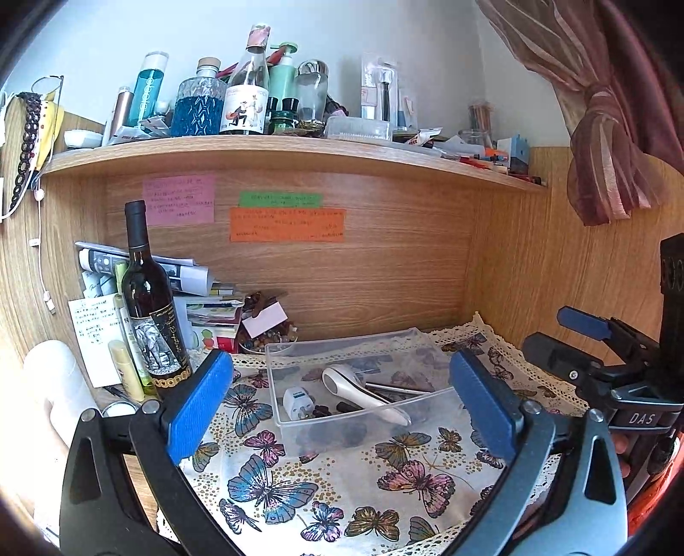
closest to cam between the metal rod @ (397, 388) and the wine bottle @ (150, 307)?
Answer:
the wine bottle
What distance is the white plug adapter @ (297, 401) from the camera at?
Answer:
30.3 cm
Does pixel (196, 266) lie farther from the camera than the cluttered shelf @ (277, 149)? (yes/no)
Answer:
yes
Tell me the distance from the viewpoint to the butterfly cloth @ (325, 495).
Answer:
20.5 cm
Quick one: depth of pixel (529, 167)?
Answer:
37.3 cm
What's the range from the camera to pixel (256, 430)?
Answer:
28.3 cm
